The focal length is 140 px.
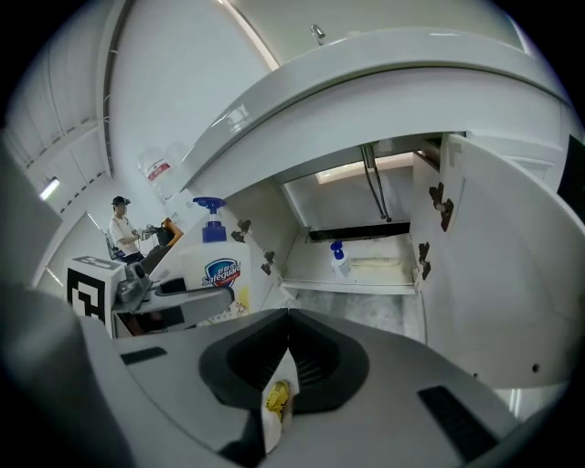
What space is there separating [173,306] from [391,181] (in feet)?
2.715

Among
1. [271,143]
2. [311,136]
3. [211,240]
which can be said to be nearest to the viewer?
[211,240]

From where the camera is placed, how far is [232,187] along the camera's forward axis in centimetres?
30.9

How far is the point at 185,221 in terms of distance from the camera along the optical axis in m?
0.966

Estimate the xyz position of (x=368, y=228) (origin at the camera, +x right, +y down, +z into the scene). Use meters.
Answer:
(0.476, -0.065, 0.784)

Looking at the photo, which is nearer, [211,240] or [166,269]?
[211,240]

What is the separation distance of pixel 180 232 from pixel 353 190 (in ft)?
6.268

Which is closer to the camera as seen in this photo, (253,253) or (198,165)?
(198,165)

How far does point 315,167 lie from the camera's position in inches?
24.10

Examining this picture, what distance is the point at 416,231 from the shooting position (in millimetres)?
389

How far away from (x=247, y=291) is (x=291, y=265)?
1.695ft

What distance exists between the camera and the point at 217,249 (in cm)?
14.2

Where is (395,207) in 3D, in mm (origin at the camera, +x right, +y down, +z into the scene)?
(568, -172, 643)

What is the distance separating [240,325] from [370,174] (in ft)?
2.414

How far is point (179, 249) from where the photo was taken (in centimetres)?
29.1

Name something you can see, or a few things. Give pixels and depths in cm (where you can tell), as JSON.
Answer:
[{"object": "blue cap", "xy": [336, 246], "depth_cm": 41.9}, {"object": "drain pipe", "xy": [375, 182]}]

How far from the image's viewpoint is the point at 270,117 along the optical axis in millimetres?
171

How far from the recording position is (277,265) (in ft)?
2.113
